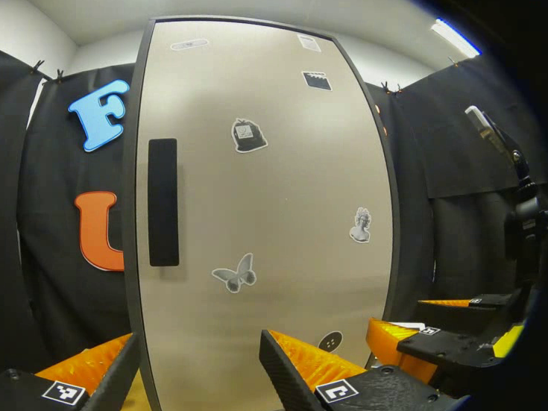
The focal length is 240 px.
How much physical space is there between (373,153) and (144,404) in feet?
2.40

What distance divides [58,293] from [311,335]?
0.80m

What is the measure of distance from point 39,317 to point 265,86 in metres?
1.01

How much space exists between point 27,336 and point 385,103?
1890 mm

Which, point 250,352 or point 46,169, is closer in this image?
point 250,352

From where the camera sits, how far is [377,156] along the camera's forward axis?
1.094ft

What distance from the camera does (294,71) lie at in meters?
0.32

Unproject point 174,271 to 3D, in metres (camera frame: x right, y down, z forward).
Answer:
(-0.099, 0.075, 0.216)

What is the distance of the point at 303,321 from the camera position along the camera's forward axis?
0.26 meters

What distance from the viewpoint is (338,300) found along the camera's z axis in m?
0.28

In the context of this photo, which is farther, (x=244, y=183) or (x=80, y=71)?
(x=80, y=71)

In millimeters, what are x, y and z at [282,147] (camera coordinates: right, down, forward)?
(13, -78, 280)

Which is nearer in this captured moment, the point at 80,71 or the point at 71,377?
the point at 71,377

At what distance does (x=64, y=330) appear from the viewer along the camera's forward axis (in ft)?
1.56

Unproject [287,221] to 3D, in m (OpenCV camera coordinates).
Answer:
(0.015, 0.019, 0.267)

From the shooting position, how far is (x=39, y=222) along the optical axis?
48.7 centimetres

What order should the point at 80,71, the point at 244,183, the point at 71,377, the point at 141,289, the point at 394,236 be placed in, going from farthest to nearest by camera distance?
the point at 80,71
the point at 394,236
the point at 244,183
the point at 141,289
the point at 71,377

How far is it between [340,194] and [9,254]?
0.91m

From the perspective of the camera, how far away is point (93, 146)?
0.61m

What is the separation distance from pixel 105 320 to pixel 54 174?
1.958 ft

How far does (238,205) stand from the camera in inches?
9.85

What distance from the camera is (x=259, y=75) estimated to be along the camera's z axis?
0.956 feet

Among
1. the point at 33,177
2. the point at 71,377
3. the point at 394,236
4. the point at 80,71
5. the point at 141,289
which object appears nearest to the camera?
the point at 71,377
